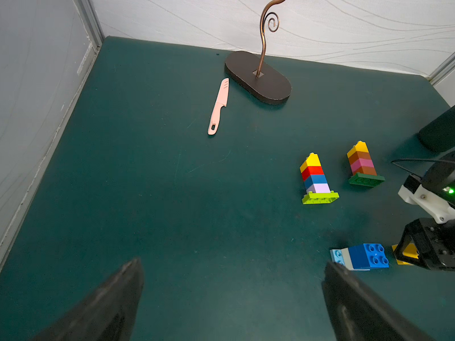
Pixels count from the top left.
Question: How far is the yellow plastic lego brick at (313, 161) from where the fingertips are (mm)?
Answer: 358 millimeters

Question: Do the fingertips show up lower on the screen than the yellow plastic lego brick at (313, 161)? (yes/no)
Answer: yes

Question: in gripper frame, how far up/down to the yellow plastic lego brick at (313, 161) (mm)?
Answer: down: 88 millimeters

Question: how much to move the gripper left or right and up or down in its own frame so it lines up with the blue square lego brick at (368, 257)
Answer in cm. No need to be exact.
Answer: right: 21 centimeters / down: 16 centimeters

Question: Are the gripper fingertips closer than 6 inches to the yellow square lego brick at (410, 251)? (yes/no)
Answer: no

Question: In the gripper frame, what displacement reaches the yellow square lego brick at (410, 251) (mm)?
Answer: right: 299 millimeters / down: 179 millimeters / forward: 164 millimeters

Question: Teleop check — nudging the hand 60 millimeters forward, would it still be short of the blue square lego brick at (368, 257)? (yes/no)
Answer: yes

